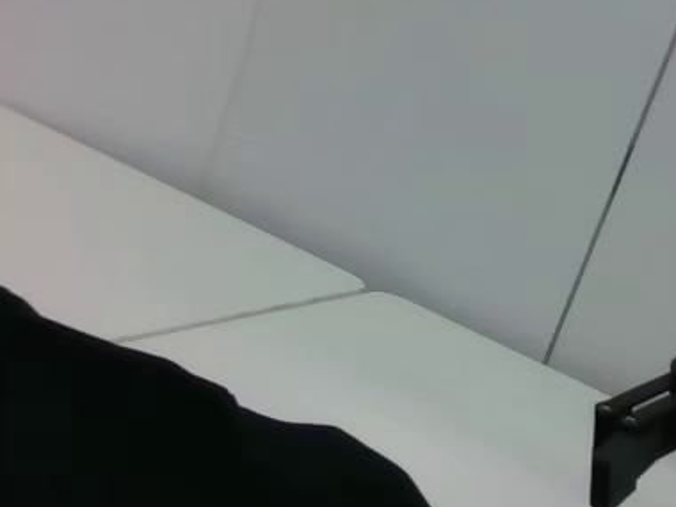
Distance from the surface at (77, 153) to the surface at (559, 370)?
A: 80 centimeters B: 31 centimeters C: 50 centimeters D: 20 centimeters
C
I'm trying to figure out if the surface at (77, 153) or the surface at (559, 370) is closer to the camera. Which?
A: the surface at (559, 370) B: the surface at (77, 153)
A
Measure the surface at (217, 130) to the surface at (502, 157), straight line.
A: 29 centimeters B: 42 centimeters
A
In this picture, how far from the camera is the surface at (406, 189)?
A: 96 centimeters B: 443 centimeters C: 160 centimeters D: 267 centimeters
A
